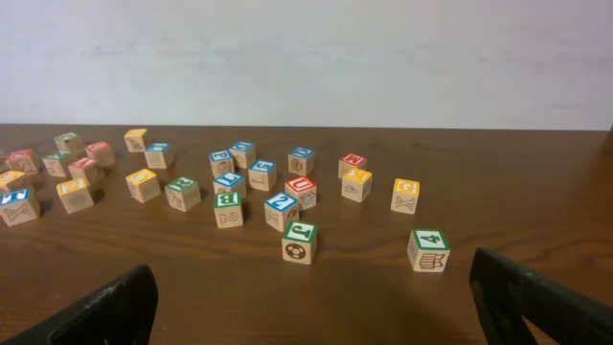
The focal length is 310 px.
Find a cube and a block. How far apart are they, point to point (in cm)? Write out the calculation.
Cube: at (299, 242), depth ≈ 30.8 cm
Block: at (428, 250), depth ≈ 29.6 cm
Gap in the image plane ≈ 12.4 cm
Depth gap = 30.8 - 29.6 = 1.2 cm
Distance = √(gap in the image plane² + depth gap²) = √(12.4² + 1.2²) = 12.5 cm
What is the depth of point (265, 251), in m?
0.34
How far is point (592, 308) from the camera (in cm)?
6.0
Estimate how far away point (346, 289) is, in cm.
29.3
